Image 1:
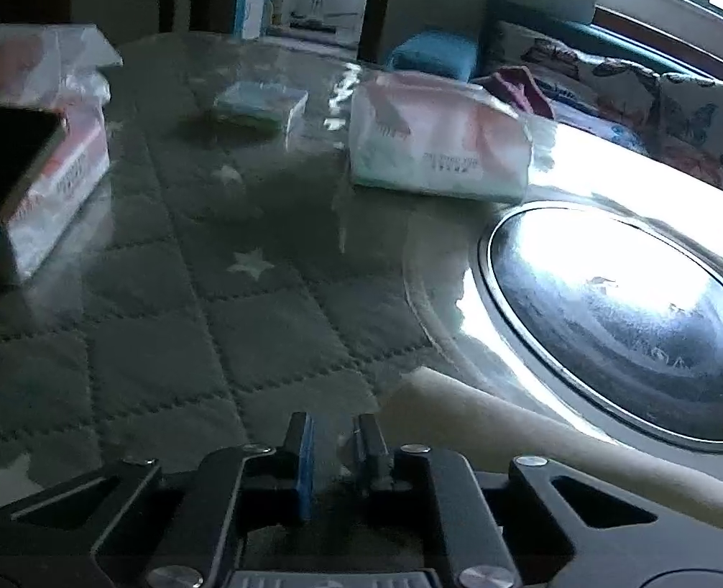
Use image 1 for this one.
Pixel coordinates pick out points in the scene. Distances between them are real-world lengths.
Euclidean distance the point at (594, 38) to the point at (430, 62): 33.9 inches.
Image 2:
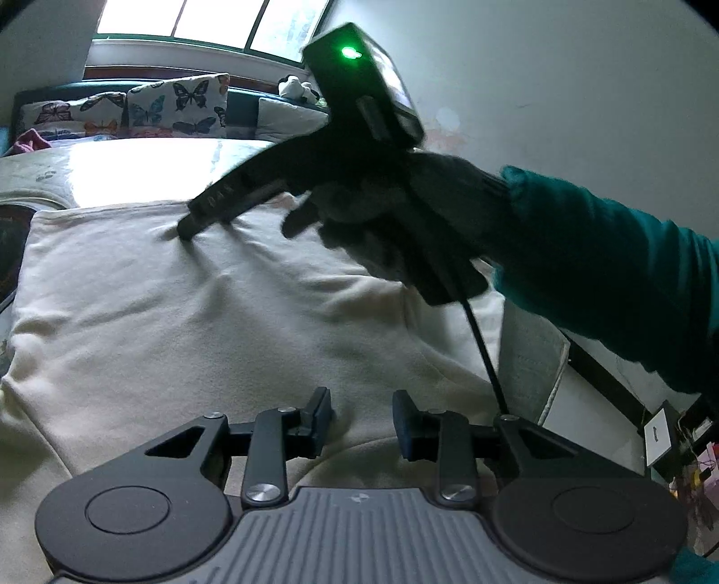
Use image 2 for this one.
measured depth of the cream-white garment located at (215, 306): 7.7 inches.
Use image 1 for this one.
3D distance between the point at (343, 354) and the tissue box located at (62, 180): 6.7 inches.
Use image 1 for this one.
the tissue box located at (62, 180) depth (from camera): 9.6 inches.
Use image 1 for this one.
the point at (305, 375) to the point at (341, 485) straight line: 2.4 inches.
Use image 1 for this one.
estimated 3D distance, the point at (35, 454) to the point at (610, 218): 16.8 inches.
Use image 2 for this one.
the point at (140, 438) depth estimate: 4.5 inches.
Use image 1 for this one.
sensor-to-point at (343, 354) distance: 9.1 inches.
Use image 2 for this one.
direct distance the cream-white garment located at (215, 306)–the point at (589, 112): 87.4 inches.
